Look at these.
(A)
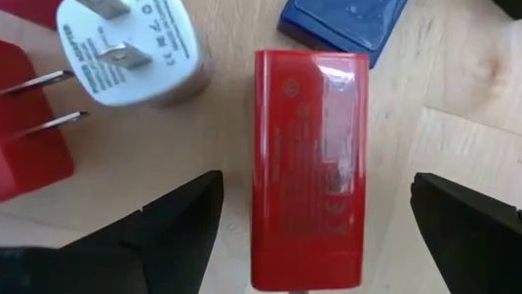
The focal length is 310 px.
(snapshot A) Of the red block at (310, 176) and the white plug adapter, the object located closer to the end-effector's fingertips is the red block.
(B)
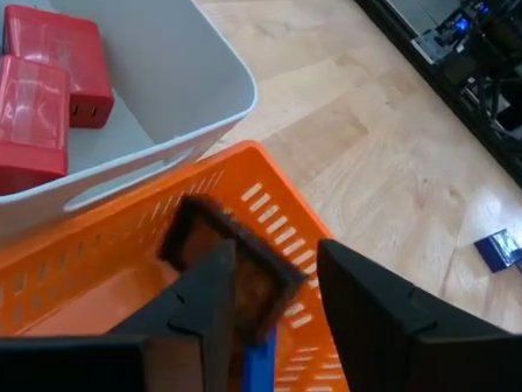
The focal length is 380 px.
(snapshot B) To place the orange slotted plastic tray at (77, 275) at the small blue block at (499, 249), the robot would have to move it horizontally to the right in the image.
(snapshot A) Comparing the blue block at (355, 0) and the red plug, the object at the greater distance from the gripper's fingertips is the red plug.
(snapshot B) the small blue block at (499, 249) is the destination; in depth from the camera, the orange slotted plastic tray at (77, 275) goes farther
